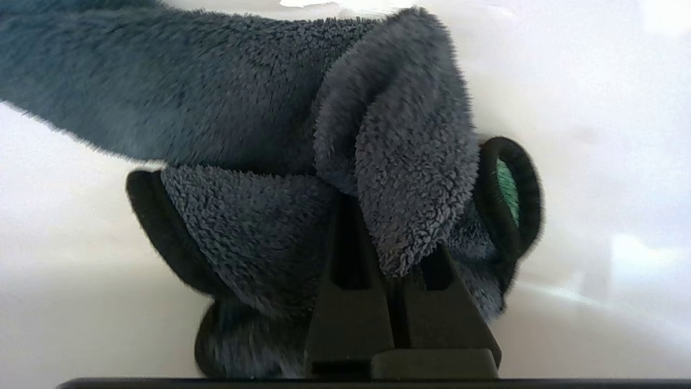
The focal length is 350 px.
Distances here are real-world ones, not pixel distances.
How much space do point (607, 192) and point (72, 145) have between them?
7.64 inches

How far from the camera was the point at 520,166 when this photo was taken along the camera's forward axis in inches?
4.97

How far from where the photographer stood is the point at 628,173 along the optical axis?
125 millimetres

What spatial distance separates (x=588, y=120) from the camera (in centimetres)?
12.2

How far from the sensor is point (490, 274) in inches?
4.94

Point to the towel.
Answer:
(259, 162)

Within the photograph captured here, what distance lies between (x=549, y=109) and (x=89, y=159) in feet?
0.539

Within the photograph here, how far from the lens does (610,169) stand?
125 mm

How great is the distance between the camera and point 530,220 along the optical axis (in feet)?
0.421

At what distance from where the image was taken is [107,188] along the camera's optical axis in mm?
130

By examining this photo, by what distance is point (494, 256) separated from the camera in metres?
0.126

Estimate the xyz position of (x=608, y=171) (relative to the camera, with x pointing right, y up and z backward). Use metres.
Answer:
(0.094, 0.010, -0.125)

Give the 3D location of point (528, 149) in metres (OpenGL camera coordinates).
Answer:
(0.064, 0.018, -0.124)
